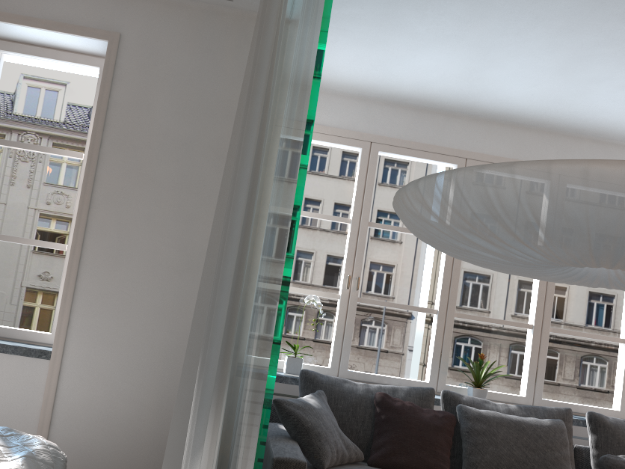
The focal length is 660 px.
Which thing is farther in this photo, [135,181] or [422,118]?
[422,118]

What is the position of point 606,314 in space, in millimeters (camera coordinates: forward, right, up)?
(49609, 21839, -5967)

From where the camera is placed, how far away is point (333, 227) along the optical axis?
60.9 metres

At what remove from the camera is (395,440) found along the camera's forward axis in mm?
3587

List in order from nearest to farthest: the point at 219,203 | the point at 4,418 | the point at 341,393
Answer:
1. the point at 219,203
2. the point at 4,418
3. the point at 341,393

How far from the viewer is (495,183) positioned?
5.97ft

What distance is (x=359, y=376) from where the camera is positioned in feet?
14.6

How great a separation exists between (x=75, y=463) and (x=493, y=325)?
171 feet

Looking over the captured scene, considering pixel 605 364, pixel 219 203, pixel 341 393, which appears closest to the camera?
pixel 219 203

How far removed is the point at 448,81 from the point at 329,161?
57.9 m

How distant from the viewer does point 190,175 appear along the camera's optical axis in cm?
355

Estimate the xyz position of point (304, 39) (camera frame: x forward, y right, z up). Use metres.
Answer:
(1.11, -0.01, 0.32)

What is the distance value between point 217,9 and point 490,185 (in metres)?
2.37

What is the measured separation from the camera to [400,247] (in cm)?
5885

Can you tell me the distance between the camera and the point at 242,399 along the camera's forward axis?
1360 millimetres

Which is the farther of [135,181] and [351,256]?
[351,256]

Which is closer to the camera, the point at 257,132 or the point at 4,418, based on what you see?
the point at 257,132

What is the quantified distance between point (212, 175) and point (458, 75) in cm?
168

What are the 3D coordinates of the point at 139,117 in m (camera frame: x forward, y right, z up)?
(3.56, -0.93, 0.63)

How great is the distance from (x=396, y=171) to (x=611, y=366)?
2387 centimetres

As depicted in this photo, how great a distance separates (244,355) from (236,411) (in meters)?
0.20

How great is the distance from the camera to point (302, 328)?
59.8 metres

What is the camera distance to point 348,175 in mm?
61301
